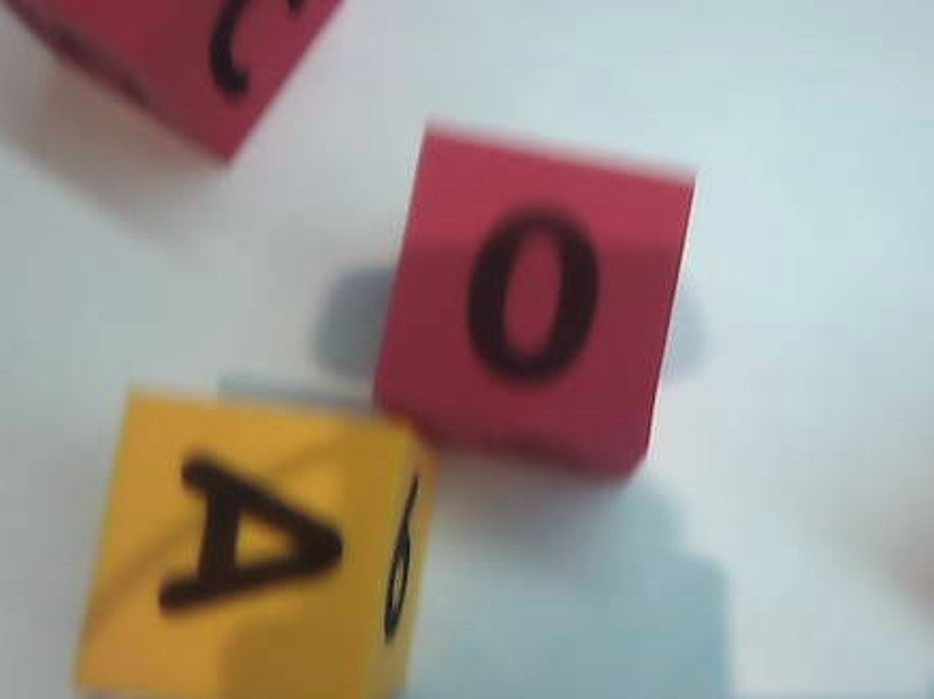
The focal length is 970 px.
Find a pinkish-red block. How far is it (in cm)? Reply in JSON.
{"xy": [538, 261], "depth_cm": 17.4}
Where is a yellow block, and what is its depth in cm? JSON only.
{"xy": [293, 627], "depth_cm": 16.5}
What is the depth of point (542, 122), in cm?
23.1
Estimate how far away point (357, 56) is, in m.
0.23
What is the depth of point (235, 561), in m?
0.17
